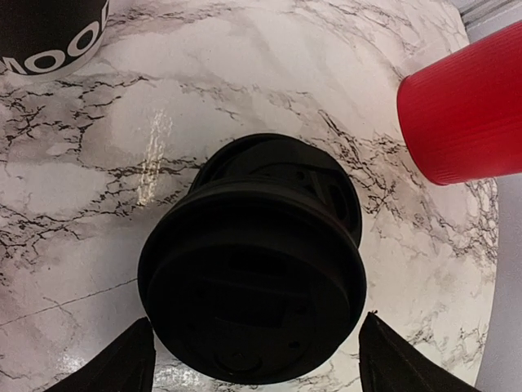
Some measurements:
A speaker who always confuses left and right asks for 'the left one' of the red cup at (459, 106) and the black-lidded black paper cup at (50, 37) in this picture. Which do they actually want, the black-lidded black paper cup at (50, 37) or the red cup at (459, 106)?
The red cup
Would a robot be mistaken if it reported that the red cup at (459, 106) appears right of the black-lidded black paper cup at (50, 37) in the camera image?
No
A laser rangefinder at the camera fires one pulse that strikes both the black-lidded black paper cup at (50, 37) and the red cup at (459, 106). Does the reflection off the black-lidded black paper cup at (50, 37) come back later?
No
If the rule is 'grab the red cup at (459, 106) unless it is closer to the camera than the black-lidded black paper cup at (50, 37)', should the red cup at (459, 106) be grabbed?
Yes
